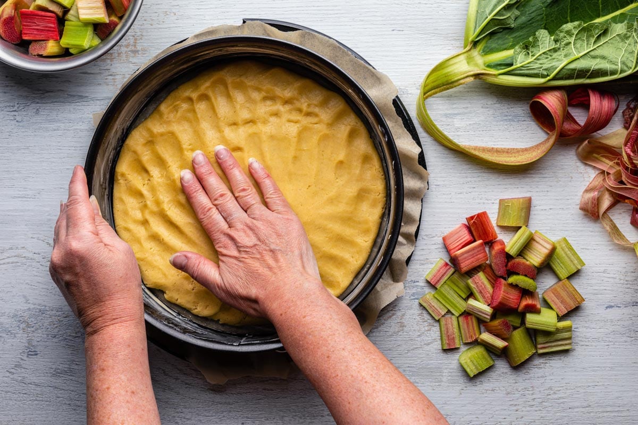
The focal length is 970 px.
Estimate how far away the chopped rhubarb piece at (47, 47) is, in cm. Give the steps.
Edges: (28, 51), (65, 48)
True size ≈ 3.4 cm
Apparent size = sqrt((65 - 28)^2 + (51 - 48)^2) = 37 px
Distance = focal length * true size / apparent size = 970 * 3.4 / 37 = 89.1 cm
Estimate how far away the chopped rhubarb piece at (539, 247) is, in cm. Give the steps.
Edges: (547, 237), (530, 262)
True size ≈ 2.9 cm
Apparent size = sqrt((547 - 530)^2 + (262 - 237)^2) = 30 px
Distance = focal length * true size / apparent size = 970 * 2.9 / 30 = 93.8 cm
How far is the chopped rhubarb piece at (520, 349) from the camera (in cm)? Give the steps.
Edges: (511, 332), (526, 359)
True size ≈ 3.0 cm
Apparent size = sqrt((526 - 511)^2 + (359 - 332)^2) = 31 px
Distance = focal length * true size / apparent size = 970 * 3.0 / 31 = 93.9 cm
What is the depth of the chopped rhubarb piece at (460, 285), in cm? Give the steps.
Edges: (450, 276), (470, 294)
True size ≈ 2.6 cm
Apparent size = sqrt((470 - 450)^2 + (294 - 276)^2) = 27 px
Distance = focal length * true size / apparent size = 970 * 2.6 / 27 = 93.4 cm
